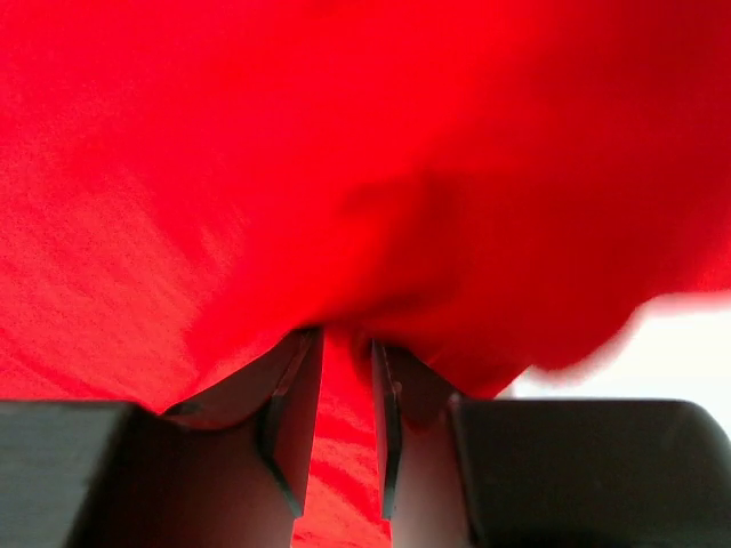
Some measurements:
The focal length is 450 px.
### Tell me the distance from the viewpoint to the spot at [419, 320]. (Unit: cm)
12.2 centimetres

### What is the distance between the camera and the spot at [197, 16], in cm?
9.5 centimetres

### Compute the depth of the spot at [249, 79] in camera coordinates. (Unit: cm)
10.0 centimetres

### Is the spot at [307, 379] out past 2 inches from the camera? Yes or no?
yes

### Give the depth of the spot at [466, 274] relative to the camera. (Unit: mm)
113 millimetres

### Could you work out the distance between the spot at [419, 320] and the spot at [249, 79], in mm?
73 millimetres

